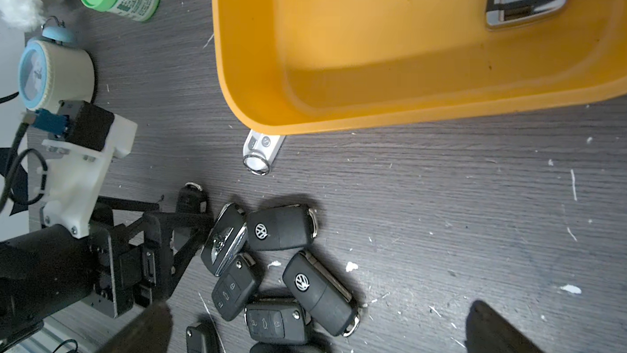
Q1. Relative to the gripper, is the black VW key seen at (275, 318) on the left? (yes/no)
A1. Yes.

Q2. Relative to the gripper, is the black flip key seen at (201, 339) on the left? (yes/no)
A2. Yes.

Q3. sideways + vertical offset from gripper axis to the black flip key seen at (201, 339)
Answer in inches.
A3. It's 4.9 inches left and 8.0 inches down in the gripper's frame.

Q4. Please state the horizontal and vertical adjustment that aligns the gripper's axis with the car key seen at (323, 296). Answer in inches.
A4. To line the gripper up with the car key seen at (323, 296) in its own frame, it should move 0.2 inches left and 4.6 inches down.

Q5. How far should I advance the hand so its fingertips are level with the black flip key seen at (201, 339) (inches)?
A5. 4.7 inches ahead.

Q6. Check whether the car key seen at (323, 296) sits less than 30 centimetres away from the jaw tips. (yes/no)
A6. Yes.

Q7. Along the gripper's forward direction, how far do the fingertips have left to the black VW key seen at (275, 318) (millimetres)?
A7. 103 millimetres forward.

